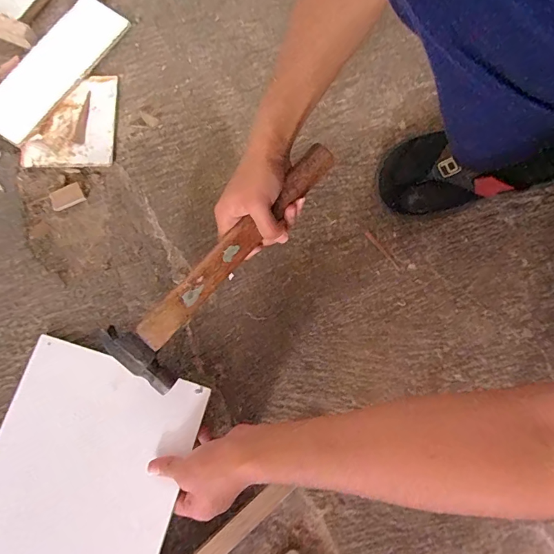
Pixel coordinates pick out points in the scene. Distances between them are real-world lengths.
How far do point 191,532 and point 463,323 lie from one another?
15.51 inches

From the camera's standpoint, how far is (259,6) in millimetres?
578

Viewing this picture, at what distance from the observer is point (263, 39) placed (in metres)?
0.567

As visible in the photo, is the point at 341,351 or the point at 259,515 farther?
the point at 341,351

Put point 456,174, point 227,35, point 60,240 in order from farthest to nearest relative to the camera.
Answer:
point 227,35 > point 60,240 > point 456,174

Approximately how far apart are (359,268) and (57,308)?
0.378 metres

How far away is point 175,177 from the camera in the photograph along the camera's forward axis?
0.523m

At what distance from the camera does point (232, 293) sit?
19.34 inches

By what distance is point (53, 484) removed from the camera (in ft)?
1.404

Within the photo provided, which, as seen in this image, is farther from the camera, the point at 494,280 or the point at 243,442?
the point at 494,280

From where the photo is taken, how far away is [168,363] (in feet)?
1.558

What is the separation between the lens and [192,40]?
1.856 ft

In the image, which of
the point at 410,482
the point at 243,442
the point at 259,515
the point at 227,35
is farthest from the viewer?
the point at 227,35

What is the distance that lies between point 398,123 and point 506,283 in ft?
0.832

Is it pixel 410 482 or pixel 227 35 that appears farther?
pixel 227 35

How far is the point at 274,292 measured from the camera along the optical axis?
0.490m

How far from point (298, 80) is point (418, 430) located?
1.051ft

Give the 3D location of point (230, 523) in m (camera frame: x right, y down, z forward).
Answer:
(-0.049, 0.258, 0.409)

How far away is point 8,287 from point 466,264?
575 mm

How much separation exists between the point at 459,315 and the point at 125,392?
40.6 cm

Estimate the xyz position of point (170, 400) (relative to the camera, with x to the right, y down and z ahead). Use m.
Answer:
(-0.117, 0.135, 0.427)

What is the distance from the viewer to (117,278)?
0.493 m

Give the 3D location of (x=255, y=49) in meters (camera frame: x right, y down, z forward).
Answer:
(-0.031, -0.329, 0.565)
